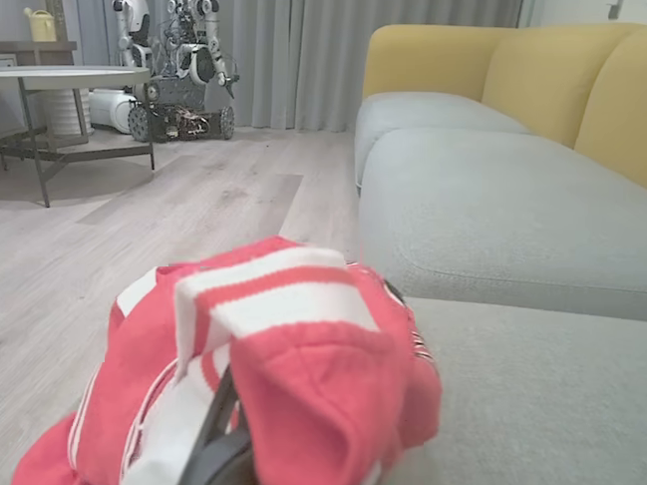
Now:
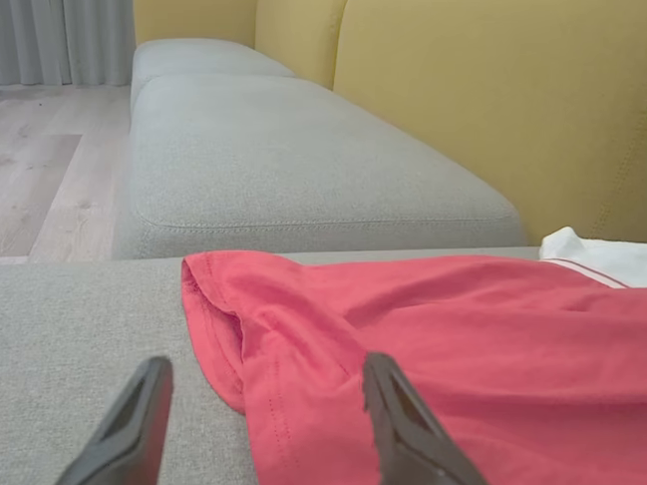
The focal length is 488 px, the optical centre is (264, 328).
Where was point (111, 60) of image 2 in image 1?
[333, 108]
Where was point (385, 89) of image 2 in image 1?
[644, 154]
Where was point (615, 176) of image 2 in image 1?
out of view
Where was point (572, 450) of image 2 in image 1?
out of view
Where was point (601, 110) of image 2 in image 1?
out of view
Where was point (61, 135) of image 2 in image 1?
[285, 174]
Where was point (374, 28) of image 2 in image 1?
[637, 91]
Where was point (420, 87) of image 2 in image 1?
out of view
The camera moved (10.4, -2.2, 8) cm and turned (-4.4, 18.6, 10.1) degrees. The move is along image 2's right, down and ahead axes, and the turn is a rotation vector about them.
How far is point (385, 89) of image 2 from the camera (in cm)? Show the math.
In image 1: (644, 154)
Lens distortion: too large to triangulate
Estimated depth: about 117.0 cm
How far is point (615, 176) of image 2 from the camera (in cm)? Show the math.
In image 1: out of view, so can't triangulate
Estimated depth: about 60.9 cm
